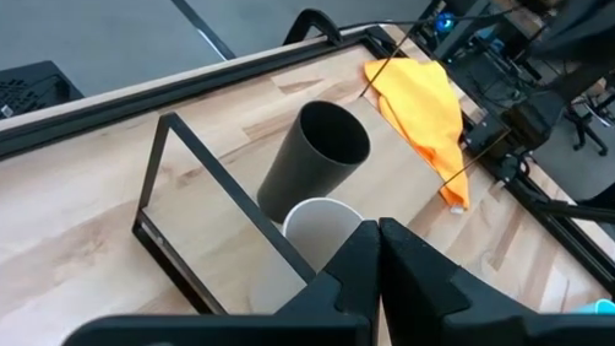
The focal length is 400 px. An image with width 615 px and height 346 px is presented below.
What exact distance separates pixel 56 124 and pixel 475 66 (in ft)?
10.776

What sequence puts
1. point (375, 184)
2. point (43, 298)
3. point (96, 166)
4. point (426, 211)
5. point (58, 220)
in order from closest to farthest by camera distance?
1. point (43, 298)
2. point (58, 220)
3. point (96, 166)
4. point (375, 184)
5. point (426, 211)

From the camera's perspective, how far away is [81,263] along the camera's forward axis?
0.382 m

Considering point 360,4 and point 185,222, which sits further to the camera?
point 360,4

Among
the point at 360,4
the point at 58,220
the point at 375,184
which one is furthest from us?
the point at 360,4

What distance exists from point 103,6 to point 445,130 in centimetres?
165.3

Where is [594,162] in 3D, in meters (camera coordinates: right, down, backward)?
(2.476, -0.089, -3.206)

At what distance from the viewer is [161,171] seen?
471 millimetres

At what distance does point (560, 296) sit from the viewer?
0.665m

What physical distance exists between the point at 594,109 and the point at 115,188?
4408mm

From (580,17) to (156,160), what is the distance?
372 millimetres

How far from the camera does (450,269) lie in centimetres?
7.2

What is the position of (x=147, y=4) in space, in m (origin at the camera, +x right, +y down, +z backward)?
(-0.749, -0.794, -1.912)

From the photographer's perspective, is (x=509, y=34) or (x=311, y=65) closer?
(x=311, y=65)

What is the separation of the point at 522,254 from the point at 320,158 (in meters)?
0.527

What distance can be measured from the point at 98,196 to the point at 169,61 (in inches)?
58.15

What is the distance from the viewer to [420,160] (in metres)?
0.625

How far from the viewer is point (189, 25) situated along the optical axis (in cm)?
196.1

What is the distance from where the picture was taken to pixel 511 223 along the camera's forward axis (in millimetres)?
724

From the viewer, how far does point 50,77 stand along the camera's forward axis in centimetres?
78.7

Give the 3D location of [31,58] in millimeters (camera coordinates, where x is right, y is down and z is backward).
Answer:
(-976, -407, -1472)

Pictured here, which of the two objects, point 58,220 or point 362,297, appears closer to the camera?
point 362,297

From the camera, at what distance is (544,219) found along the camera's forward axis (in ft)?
2.516
